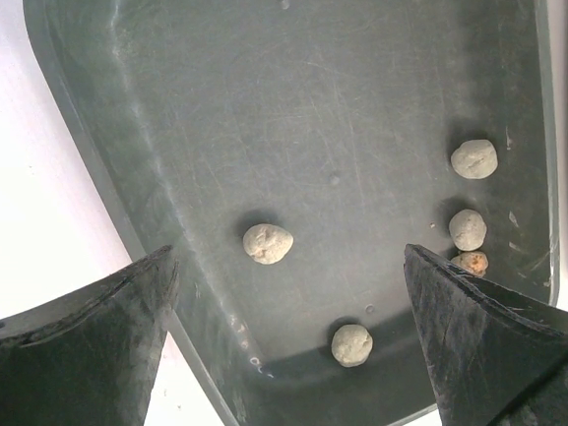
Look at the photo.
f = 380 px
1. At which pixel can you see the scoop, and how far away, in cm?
I can't see the scoop here.
2. Can you tell how far the dark grey tray @ (303, 99) is from the camera? Answer in cm.
25.2 centimetres
3. I'm checking: the surface at (198, 93) further than 10 centimetres from the camera? Yes or no?
Yes
